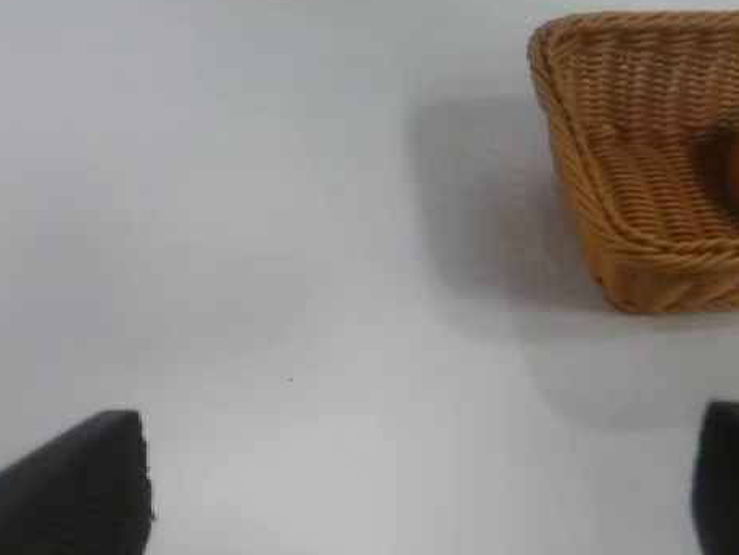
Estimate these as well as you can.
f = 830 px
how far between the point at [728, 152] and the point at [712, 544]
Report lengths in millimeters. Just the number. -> 465
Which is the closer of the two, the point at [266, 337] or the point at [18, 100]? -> point at [266, 337]
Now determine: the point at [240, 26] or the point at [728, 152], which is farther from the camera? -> point at [240, 26]
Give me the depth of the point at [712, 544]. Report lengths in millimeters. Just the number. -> 107
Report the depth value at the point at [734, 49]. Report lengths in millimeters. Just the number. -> 500
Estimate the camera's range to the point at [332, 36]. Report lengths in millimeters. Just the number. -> 612
